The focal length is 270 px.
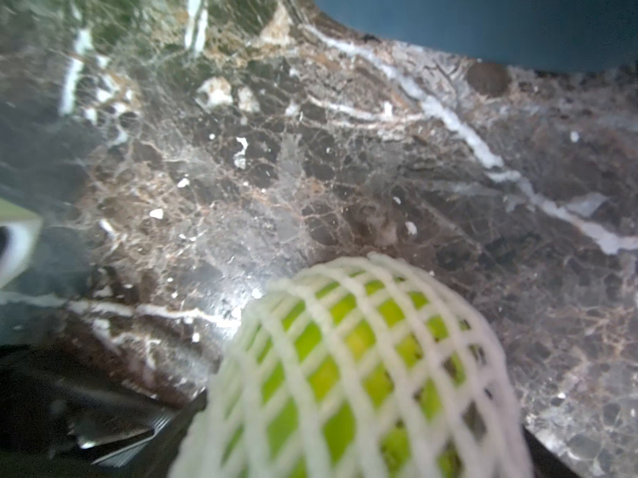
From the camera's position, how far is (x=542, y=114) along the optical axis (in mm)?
96

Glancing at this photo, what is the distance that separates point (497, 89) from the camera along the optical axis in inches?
3.88

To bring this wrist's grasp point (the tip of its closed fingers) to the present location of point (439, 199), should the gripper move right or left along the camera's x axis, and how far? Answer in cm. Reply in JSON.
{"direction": "right", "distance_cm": 4.2}

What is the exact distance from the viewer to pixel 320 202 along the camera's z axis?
118mm

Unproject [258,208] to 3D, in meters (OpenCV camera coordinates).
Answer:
(-0.027, -0.012, 0.124)

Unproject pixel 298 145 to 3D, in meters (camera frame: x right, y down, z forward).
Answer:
(-0.009, -0.037, 0.117)

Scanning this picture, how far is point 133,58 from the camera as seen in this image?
0.418 feet

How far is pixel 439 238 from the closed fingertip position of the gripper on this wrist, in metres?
0.07

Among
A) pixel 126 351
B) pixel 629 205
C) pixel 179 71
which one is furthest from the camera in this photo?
pixel 126 351

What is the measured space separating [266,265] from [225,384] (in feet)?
0.18

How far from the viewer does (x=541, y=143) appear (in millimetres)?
97

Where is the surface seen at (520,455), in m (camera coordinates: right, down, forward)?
(0.047, 0.046, 0.057)

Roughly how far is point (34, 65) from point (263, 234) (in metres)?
0.13

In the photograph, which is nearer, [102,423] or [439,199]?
[439,199]

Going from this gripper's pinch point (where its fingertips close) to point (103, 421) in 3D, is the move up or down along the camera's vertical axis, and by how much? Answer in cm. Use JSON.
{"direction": "down", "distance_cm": 3.0}

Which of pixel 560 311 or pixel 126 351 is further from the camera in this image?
pixel 126 351

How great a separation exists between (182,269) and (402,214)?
0.11 metres

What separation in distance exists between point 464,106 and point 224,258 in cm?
12.0

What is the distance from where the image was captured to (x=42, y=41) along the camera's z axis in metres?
0.14

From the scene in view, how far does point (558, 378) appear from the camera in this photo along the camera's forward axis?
0.346 ft

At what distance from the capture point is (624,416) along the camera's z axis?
0.333 ft

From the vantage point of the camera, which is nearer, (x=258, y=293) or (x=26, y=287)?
(x=258, y=293)

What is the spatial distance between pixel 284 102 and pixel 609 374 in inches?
6.78

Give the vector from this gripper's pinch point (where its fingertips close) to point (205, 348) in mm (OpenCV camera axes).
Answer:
(-64, -1, 45)

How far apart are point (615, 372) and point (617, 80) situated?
0.11m

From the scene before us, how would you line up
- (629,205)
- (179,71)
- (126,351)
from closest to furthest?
(629,205) → (179,71) → (126,351)

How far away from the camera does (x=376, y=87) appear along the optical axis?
108mm
